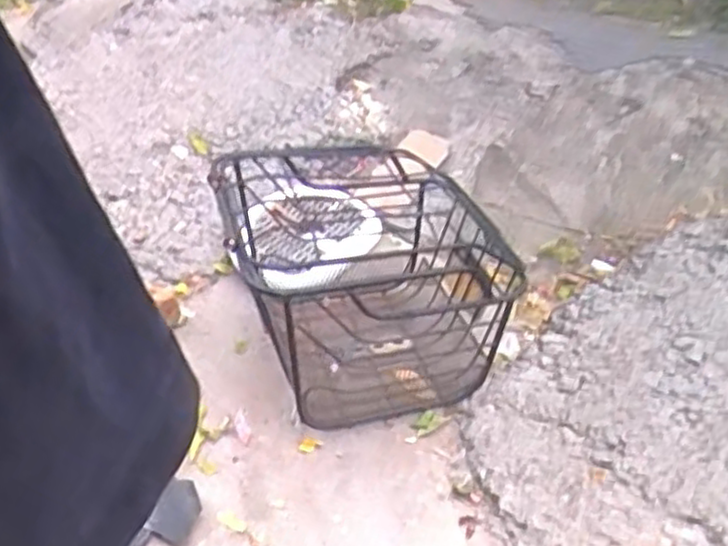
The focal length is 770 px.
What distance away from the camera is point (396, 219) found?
106.2 cm

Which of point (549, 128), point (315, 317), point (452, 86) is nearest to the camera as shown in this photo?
point (315, 317)

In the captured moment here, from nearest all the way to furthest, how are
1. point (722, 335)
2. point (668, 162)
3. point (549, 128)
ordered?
point (722, 335) < point (668, 162) < point (549, 128)

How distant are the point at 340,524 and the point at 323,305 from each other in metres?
0.354

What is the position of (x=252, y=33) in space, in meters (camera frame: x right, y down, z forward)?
(-0.221, -0.474, 1.518)

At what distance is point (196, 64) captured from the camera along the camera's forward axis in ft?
4.642

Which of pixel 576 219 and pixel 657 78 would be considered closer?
pixel 576 219

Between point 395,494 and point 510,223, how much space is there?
22.29 inches

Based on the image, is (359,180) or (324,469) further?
(359,180)

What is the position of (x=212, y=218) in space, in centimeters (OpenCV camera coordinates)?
(-22.8, -8.2, 115.7)

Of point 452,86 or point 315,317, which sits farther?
point 452,86

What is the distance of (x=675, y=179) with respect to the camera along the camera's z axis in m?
1.170

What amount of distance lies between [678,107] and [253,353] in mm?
856

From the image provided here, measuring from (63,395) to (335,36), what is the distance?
1428mm

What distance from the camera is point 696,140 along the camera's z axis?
124.2cm

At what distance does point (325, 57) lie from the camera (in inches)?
56.92

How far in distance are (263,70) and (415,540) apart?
986 millimetres

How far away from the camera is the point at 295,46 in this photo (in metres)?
1.487

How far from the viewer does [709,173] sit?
1.183 m

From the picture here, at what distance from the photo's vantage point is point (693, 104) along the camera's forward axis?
132.9cm

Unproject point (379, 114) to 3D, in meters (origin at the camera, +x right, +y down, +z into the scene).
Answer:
(0.027, -0.281, 1.361)

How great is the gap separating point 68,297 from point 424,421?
707mm

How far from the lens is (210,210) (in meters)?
1.156
